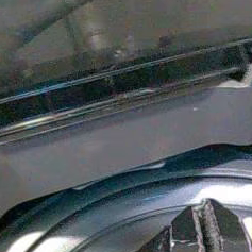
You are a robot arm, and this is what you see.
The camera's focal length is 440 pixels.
How far away does the point at (1, 150) sit from the point where this was shot?
1: 55.7 cm
2: 38.6 cm
3: 26.7 cm
2: 38.6 cm
How far is the drum @ (121, 217) from me, looking through this camera?
1: 99.5 cm
2: 411.7 cm
3: 48.9 cm
4: 202.4 cm
3: 48.9 cm
Distance of the point at (81, 194) from the lens?
1: 10.6 cm
2: 47.8 cm
3: 22.5 cm
2: 47.8 cm
